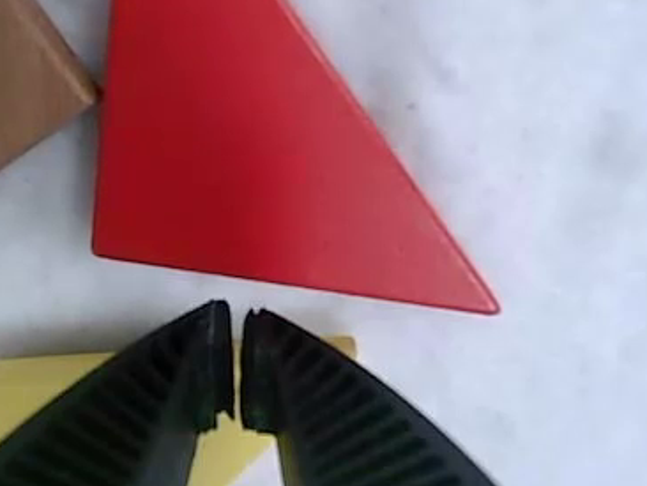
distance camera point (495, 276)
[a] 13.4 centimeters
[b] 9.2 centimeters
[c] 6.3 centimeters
[a]
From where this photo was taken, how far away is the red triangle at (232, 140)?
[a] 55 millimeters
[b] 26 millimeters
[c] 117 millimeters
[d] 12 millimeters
[c]
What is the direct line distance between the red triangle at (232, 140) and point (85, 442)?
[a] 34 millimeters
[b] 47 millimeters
[b]
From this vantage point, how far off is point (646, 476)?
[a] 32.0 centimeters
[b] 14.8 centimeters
[b]
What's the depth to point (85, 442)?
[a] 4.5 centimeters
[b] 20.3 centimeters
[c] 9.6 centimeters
[c]
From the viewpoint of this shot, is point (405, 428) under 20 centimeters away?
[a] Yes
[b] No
[a]
